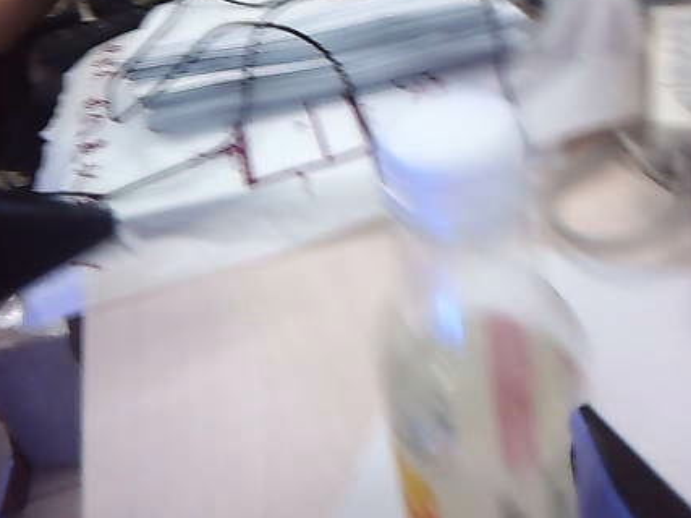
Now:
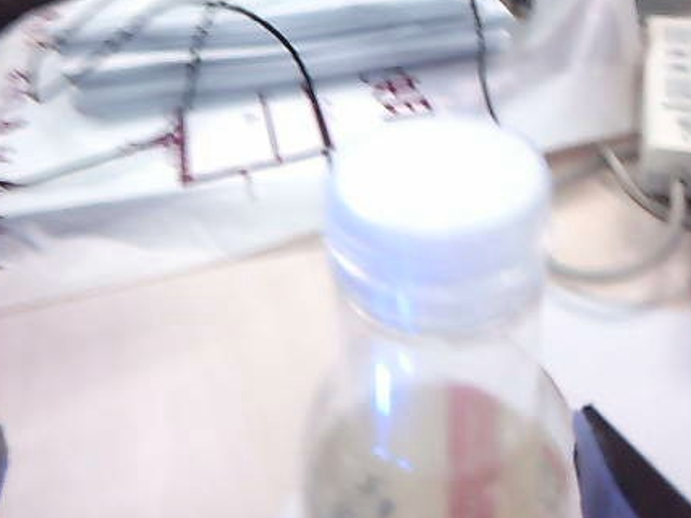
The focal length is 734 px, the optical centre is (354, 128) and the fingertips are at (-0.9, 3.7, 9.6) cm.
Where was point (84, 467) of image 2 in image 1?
[195, 424]
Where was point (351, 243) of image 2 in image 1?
[403, 184]
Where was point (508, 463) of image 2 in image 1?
[530, 351]
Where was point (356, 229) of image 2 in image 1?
[405, 173]
